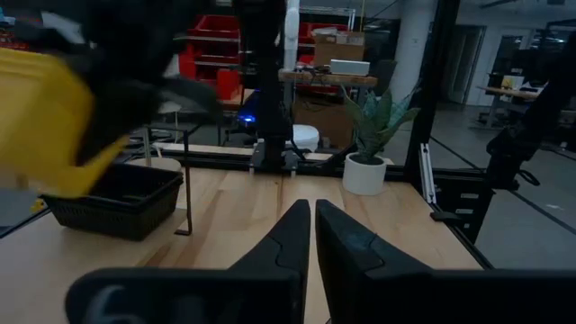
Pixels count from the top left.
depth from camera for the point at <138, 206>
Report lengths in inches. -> Somewhere near 14.3 inches.
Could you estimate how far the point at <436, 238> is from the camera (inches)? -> The depth is 20.9 inches.
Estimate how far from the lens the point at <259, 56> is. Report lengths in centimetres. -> It's about 57.6 centimetres away.
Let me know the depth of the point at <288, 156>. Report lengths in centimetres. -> Somewhere near 80.5 centimetres.
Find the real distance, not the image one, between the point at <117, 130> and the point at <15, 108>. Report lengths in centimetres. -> They're about 6.5 centimetres apart.
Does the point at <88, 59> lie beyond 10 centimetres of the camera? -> Yes
